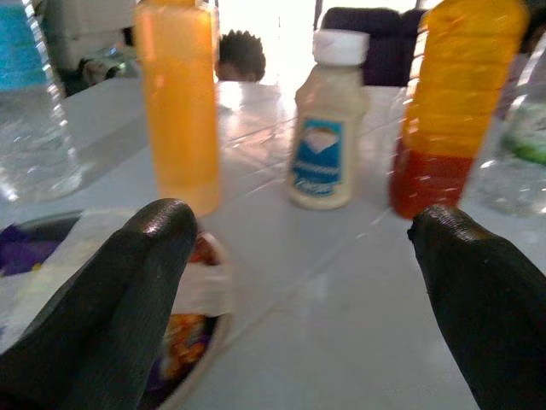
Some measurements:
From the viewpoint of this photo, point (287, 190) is thirty-two centimetres away.
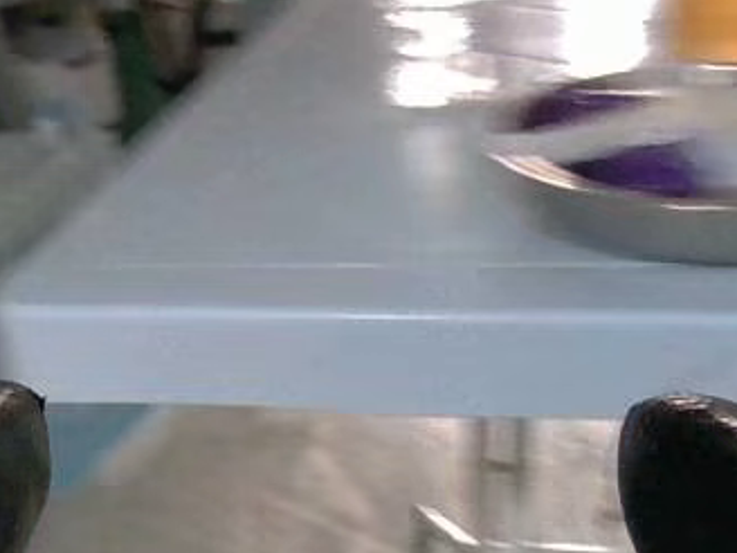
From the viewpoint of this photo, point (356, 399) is twenty-nine centimetres away.
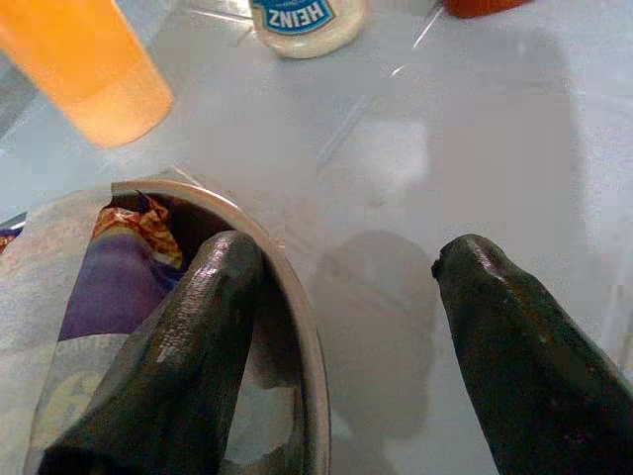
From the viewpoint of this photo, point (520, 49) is sixteen centimetres away.
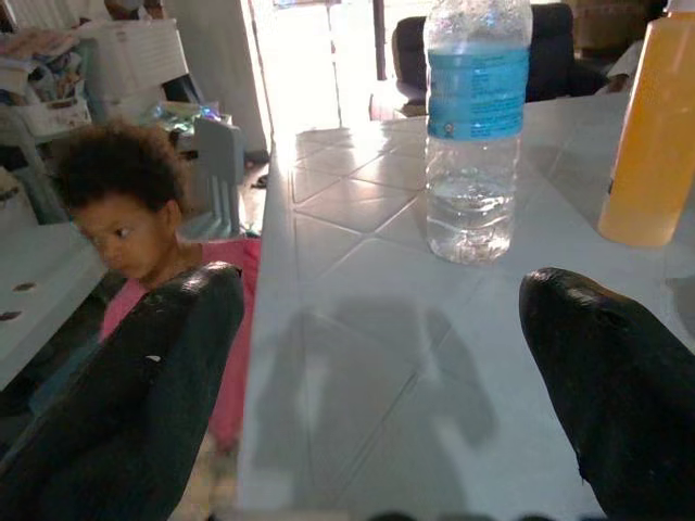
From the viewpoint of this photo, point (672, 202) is thirty centimetres away.
